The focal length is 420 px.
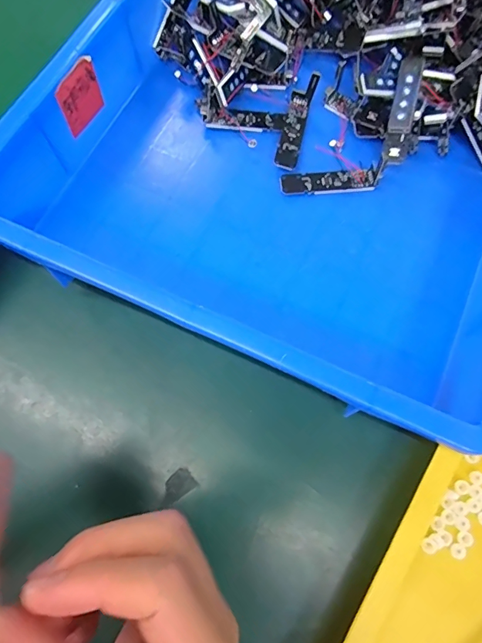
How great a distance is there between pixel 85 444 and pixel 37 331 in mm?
94

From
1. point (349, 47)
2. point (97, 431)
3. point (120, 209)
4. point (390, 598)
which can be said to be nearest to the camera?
point (390, 598)

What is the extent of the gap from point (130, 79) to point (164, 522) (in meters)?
0.379

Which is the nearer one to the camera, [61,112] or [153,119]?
[61,112]

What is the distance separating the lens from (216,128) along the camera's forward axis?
14.59 inches

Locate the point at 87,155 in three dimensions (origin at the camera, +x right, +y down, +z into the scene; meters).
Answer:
(-0.131, -0.141, 0.360)

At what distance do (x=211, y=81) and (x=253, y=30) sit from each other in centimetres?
5.0

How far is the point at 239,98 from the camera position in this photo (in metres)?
0.376

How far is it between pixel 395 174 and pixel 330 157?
56 mm

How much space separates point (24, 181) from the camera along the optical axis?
0.307m

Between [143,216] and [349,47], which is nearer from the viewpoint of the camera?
[143,216]

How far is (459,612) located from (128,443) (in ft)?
0.767

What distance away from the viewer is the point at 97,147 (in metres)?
0.365

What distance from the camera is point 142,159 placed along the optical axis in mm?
367

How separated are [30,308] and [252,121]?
0.245 m

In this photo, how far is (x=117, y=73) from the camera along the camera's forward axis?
1.201ft

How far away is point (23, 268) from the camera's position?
13.02 inches

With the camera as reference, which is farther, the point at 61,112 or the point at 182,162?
the point at 182,162

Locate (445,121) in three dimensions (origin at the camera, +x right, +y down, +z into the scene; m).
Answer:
(0.164, -0.160, 0.339)

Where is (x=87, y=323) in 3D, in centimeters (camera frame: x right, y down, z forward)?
(-11.8, 0.2, 31.9)

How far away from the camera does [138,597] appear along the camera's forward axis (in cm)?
12.9

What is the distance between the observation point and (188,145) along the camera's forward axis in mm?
371

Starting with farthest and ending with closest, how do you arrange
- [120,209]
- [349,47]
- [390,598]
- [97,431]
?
[349,47]
[120,209]
[97,431]
[390,598]
